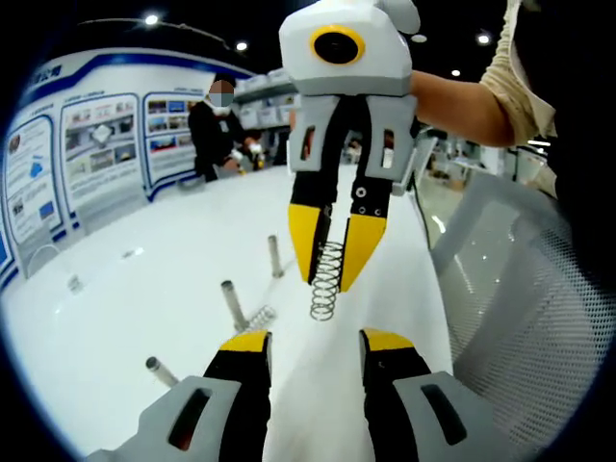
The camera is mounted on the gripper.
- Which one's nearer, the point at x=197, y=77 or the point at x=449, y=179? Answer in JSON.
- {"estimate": "point at x=197, y=77"}
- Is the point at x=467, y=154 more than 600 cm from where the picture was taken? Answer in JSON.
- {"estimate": false}
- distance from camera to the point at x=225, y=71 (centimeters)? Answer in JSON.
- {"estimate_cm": 210}
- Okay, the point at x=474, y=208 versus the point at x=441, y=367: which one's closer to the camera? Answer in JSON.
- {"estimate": "point at x=441, y=367"}
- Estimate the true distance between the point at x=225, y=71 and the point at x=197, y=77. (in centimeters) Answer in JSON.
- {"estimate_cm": 57}
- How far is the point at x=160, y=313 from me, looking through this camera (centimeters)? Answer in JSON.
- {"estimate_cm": 20}
